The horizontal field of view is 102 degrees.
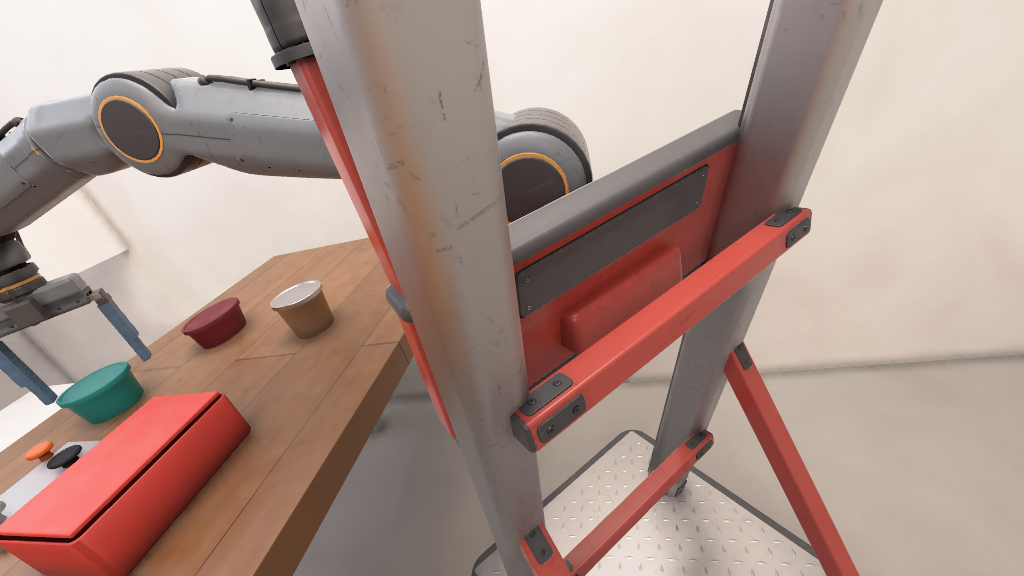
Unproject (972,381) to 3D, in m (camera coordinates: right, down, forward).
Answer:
(1.289, 0.262, 1.178)

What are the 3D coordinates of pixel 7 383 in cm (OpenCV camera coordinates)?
(-226.5, 42.9, 189.0)

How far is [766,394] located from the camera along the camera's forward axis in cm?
60.9

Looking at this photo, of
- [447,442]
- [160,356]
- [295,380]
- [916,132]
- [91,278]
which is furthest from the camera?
[91,278]

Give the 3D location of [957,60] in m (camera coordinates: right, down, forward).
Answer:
(0.945, -0.483, 0.893)

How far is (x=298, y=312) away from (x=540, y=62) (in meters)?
0.794

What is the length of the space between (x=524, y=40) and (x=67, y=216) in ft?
5.302

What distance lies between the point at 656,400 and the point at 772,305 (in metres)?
0.463

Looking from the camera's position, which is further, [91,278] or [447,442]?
[91,278]

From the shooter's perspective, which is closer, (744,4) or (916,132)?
(744,4)

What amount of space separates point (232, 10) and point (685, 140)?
124.4 cm

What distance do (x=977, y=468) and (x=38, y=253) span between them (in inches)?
105.18

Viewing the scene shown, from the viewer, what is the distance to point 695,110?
1024 mm

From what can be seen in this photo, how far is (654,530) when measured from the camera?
877 millimetres

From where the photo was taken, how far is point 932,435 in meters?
1.081

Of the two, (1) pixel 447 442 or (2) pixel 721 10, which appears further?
(1) pixel 447 442

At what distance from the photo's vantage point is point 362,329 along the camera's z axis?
0.768 metres

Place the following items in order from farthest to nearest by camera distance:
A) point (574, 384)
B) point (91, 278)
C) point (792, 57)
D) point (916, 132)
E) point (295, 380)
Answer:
point (91, 278), point (916, 132), point (295, 380), point (792, 57), point (574, 384)

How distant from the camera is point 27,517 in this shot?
438 mm

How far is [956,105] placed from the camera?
0.933 meters

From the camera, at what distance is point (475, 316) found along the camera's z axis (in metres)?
0.220

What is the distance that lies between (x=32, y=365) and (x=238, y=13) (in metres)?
2.082

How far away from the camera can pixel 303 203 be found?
4.418 feet
